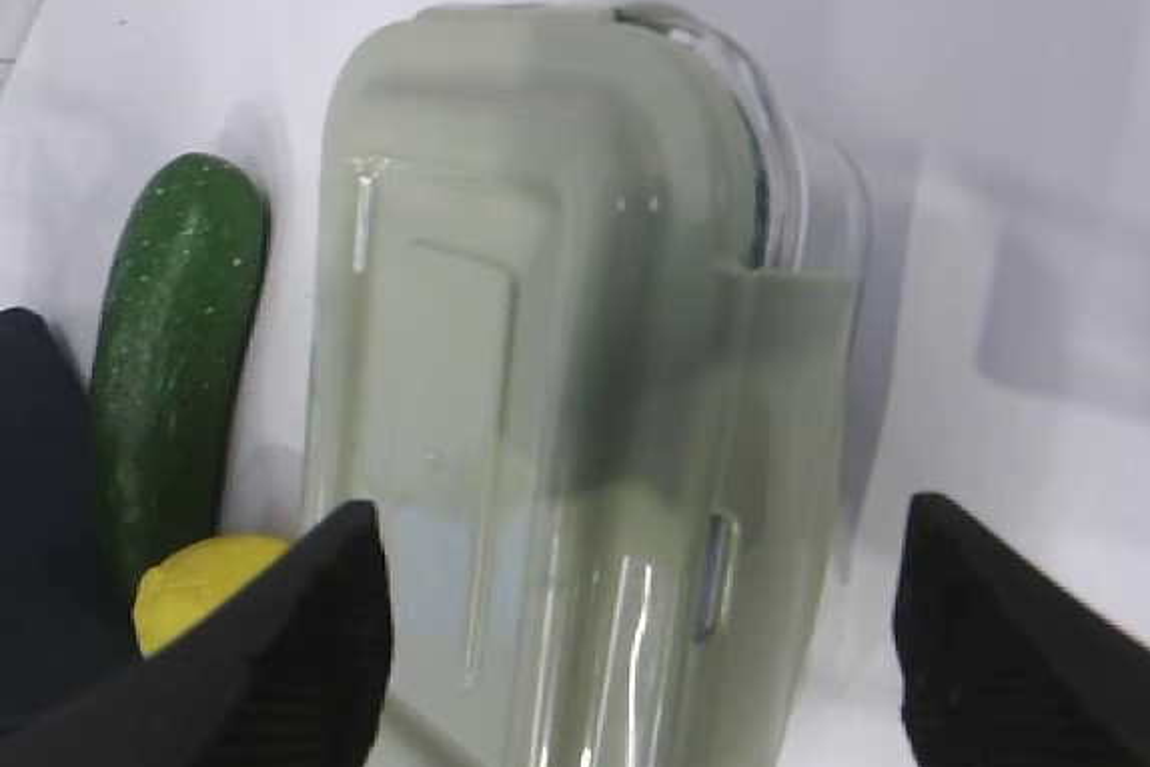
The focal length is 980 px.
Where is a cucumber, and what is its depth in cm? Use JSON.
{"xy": [177, 343], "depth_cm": 30.6}
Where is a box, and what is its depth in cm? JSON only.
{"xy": [584, 435], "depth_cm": 13.0}
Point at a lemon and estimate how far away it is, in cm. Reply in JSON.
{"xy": [203, 577], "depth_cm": 27.8}
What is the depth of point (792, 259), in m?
0.123
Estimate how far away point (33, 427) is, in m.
0.396
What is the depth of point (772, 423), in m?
0.128
